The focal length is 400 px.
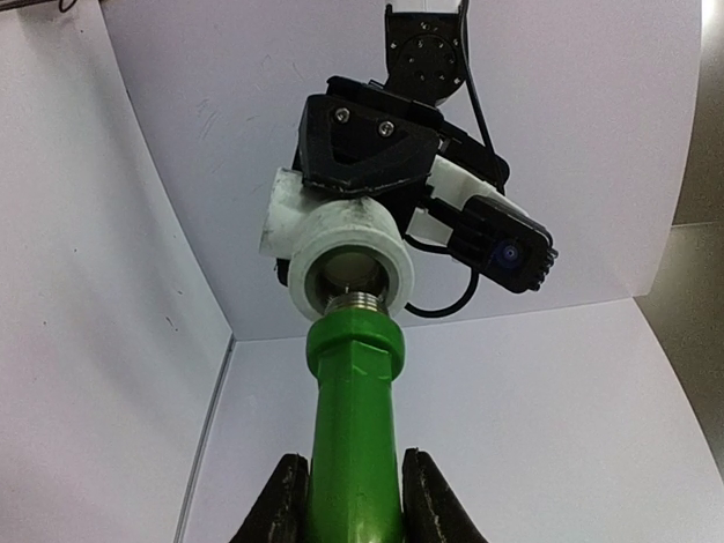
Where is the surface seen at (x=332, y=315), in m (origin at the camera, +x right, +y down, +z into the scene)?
(-0.008, 0.012, 0.103)

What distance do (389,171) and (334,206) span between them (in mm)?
34

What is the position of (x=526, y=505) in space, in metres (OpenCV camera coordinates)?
(0.257, 0.362, 0.509)

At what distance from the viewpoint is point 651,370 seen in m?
0.644

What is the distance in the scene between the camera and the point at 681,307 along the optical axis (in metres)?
0.908

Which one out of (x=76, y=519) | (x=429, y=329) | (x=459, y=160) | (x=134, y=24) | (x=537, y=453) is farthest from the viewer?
(x=429, y=329)

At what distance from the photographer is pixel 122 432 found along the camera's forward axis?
433 mm

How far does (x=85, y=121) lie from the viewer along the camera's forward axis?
16.31 inches

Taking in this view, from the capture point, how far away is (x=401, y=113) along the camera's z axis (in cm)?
19.3

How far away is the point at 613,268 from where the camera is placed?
757mm

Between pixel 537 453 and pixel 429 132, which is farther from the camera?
pixel 537 453

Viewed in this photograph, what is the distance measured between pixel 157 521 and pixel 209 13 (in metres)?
0.747

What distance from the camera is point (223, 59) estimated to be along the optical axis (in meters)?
0.510

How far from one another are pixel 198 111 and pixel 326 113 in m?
0.492

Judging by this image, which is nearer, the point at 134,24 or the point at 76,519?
the point at 76,519

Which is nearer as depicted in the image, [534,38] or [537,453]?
[534,38]

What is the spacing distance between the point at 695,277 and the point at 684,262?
0.075 meters

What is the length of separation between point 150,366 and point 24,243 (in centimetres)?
27.6

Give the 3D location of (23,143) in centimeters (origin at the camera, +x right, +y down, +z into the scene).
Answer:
(-37.0, -14.1, 31.1)

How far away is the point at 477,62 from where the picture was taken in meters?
0.515

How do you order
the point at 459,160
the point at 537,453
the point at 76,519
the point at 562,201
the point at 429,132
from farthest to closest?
the point at 562,201, the point at 537,453, the point at 76,519, the point at 459,160, the point at 429,132

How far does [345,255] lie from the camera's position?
0.115 meters

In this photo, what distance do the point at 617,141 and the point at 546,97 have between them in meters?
0.171
